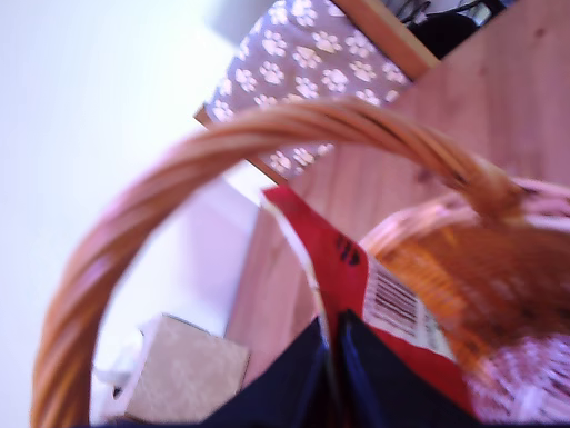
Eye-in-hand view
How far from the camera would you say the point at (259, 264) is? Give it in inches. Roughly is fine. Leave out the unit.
29
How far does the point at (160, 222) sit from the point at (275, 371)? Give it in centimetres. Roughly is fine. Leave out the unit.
5
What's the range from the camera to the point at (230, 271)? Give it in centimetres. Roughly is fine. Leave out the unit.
78
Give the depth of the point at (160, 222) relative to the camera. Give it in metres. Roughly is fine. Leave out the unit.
0.13
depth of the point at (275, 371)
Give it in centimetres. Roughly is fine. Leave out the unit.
10
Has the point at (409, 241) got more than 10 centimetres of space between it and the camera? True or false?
True
